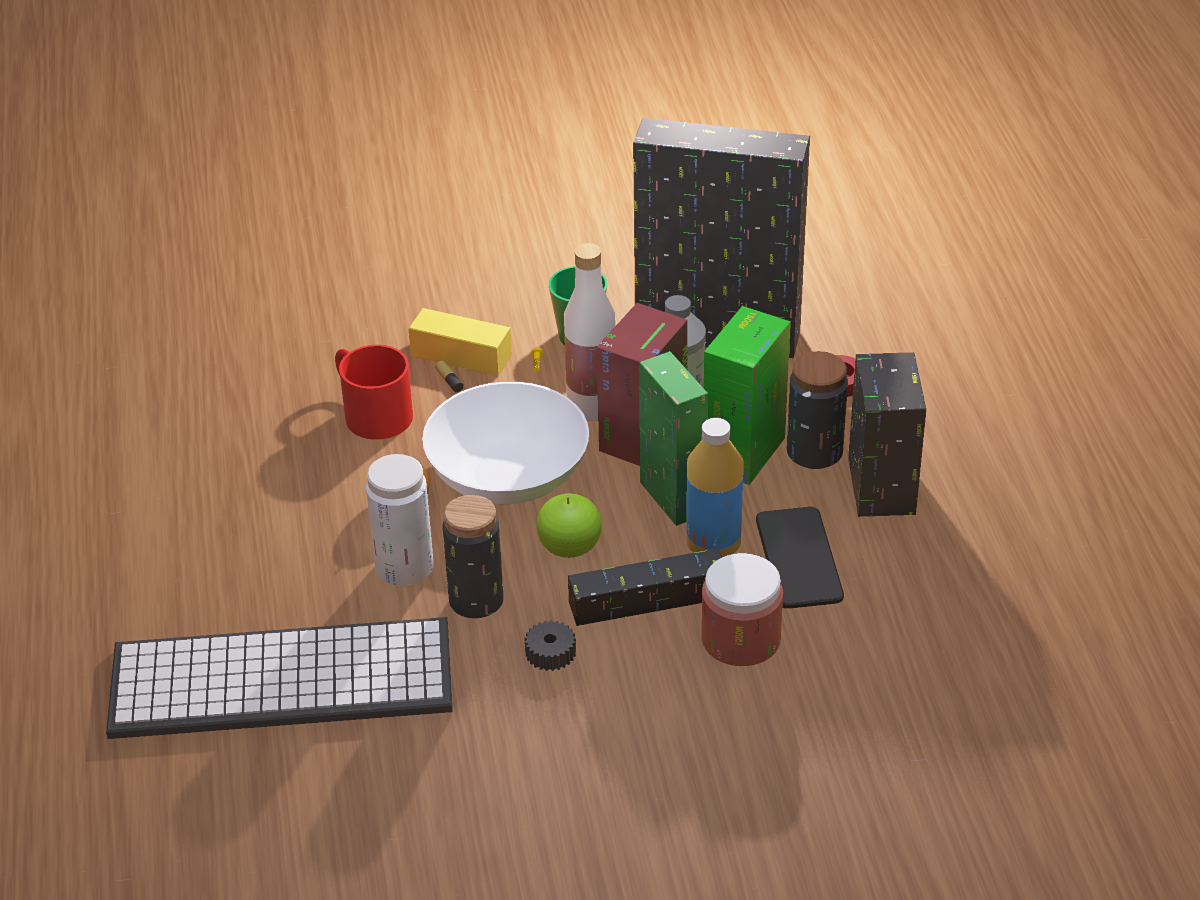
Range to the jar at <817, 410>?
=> 261 cm
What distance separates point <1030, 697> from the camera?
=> 240 cm
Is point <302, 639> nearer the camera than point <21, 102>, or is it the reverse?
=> point <302, 639>
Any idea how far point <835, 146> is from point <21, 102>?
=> 117 cm
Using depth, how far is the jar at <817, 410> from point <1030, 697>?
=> 42 cm
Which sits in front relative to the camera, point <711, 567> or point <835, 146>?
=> point <711, 567>
